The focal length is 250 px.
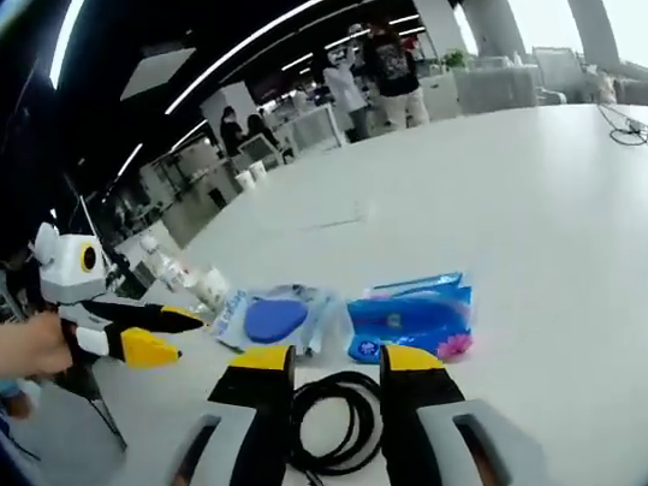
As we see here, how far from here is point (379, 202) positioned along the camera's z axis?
19.95 inches

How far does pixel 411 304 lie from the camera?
0.244 metres

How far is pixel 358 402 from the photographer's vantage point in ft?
0.678

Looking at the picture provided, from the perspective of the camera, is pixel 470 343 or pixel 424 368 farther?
pixel 470 343

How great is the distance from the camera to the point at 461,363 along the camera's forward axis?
195 mm

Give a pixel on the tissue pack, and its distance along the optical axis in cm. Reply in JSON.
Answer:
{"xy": [406, 316], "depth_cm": 24.6}

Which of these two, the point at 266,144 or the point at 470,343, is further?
the point at 266,144

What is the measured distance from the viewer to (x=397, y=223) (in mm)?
424

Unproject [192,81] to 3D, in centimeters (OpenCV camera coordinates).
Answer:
(-256.2, -306.4, 366.7)

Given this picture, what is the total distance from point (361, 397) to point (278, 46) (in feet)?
19.496

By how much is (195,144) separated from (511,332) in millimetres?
6164

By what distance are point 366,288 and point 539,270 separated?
23.0 centimetres

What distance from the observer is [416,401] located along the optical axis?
0.217 feet

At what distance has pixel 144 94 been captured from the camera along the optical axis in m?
2.992

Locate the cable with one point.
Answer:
[334, 422]

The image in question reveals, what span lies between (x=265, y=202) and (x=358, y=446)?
31.21 inches

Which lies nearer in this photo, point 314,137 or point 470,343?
point 470,343

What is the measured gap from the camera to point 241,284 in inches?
19.03

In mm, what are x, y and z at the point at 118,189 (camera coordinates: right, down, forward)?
(-4459, -1097, 4060)
